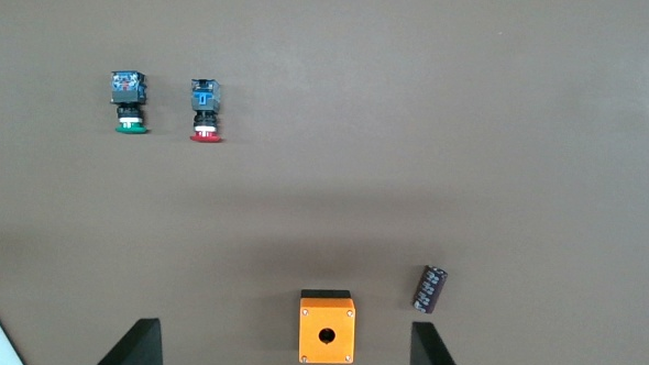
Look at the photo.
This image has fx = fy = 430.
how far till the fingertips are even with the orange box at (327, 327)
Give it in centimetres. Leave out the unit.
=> 37.5
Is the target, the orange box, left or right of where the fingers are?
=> right
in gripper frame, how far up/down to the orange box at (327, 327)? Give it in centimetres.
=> down by 18.1
